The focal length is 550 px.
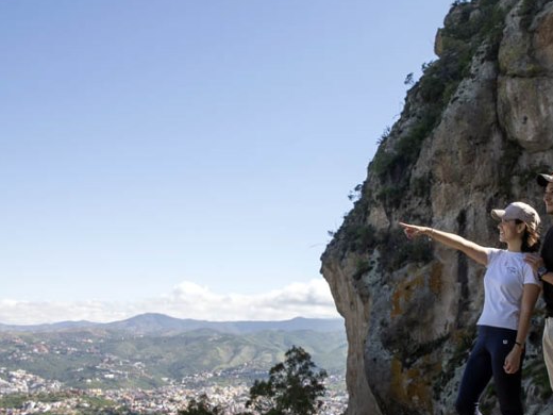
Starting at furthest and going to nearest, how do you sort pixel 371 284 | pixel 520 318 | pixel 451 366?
pixel 371 284
pixel 451 366
pixel 520 318

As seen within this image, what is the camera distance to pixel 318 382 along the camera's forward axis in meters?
41.3

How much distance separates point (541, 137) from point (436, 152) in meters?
5.08

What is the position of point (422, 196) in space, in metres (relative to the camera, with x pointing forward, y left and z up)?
(29.65, -7.96, 0.56)

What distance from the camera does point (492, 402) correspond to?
19.4 meters

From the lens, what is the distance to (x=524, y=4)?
2643cm

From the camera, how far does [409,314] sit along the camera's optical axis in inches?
1060

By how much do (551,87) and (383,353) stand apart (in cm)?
1458

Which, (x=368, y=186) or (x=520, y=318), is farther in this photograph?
(x=368, y=186)

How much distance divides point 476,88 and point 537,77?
119 inches

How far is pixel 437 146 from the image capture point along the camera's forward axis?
91.5ft

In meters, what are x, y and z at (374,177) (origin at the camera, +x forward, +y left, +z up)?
(34.91, -6.29, 1.86)

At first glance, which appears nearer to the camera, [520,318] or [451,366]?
[520,318]

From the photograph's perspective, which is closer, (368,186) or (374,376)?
(374,376)

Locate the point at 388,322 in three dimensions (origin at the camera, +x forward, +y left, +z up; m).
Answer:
(27.52, -5.76, -5.92)

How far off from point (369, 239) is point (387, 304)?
6236 mm

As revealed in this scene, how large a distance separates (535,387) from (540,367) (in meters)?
1.09

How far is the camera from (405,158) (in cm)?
3284

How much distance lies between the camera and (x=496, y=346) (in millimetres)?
5741

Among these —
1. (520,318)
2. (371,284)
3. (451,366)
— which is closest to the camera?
(520,318)

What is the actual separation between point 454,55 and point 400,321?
1752 cm

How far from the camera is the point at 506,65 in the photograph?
26.0 m

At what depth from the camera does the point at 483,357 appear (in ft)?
19.6
